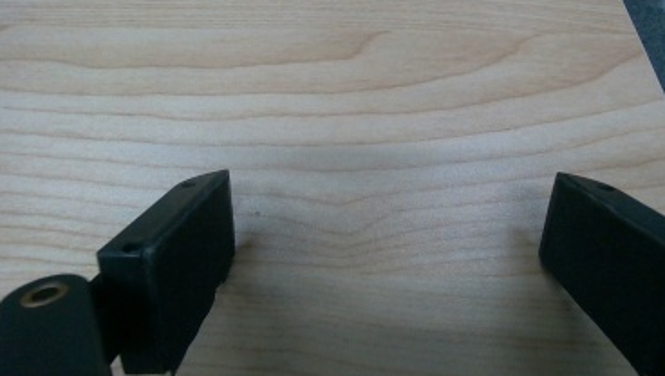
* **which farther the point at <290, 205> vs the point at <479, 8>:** the point at <479, 8>
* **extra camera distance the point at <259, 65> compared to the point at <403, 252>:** 0.028 metres
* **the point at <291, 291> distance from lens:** 0.100 metres
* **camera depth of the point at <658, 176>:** 0.109 metres
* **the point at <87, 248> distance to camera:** 0.106 metres
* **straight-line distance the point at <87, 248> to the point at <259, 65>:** 0.074 metres
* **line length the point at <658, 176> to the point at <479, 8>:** 0.081 metres
